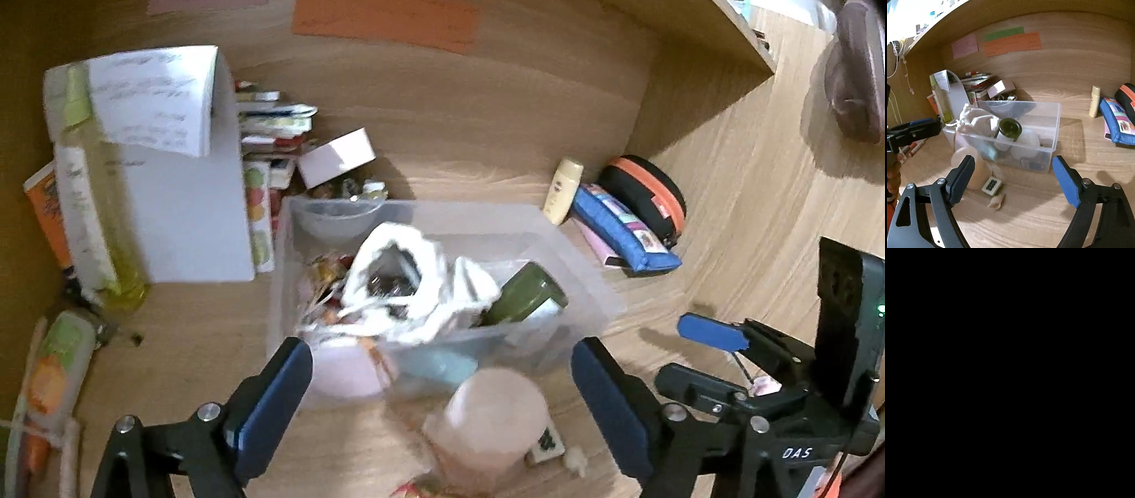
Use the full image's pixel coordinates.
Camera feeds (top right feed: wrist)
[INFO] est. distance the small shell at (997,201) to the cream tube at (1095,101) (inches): 14
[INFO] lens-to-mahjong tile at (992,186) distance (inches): 7
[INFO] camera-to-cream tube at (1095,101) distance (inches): 11
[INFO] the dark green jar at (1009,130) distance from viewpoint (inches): 8
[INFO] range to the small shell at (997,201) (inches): 6
